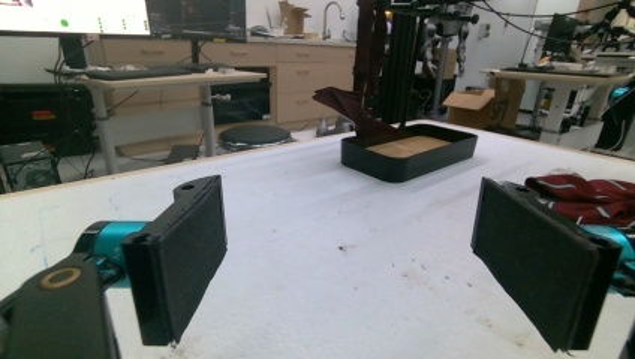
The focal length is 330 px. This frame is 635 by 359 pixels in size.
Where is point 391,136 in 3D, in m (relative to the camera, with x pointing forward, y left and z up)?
(0.481, -0.109, 0.063)

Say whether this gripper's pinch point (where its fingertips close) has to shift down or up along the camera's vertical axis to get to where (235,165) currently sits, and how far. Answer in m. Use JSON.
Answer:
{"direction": "up", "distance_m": 0.025}

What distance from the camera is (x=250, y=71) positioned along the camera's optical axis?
273.2 centimetres

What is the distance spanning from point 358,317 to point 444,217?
154mm

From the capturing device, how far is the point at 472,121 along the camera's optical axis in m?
2.159

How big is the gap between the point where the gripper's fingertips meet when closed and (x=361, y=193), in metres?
0.230

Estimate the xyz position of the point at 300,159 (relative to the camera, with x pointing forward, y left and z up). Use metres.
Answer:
(0.433, 0.023, 0.027)

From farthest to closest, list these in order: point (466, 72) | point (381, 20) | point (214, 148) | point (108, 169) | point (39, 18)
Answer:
point (466, 72)
point (214, 148)
point (108, 169)
point (39, 18)
point (381, 20)

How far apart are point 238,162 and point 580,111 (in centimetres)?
315.6

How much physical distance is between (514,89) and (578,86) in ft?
2.007

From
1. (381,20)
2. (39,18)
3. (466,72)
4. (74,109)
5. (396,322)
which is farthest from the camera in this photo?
(466,72)

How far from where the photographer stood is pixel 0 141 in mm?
2008

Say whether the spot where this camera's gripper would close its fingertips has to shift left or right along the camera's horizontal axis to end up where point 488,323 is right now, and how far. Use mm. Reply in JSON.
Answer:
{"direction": "right", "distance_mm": 86}

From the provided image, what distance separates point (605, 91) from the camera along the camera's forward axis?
2.340m

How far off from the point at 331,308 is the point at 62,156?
2681mm

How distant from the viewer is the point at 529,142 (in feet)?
1.850

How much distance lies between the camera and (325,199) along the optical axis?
12.75 inches

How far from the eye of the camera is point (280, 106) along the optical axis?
9.904 ft

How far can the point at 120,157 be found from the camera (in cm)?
229.5

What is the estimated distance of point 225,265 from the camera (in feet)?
0.726

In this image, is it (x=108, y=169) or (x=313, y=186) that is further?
(x=108, y=169)

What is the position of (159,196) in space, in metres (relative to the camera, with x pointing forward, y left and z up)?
(0.314, 0.154, -0.017)

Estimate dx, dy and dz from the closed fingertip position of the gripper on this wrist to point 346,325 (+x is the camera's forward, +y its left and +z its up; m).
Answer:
(0.063, -0.006, -0.072)

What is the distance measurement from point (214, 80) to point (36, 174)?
80.2 centimetres

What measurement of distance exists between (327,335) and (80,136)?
2655mm

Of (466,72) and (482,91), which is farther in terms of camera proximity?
(466,72)

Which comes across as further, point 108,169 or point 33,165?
point 108,169
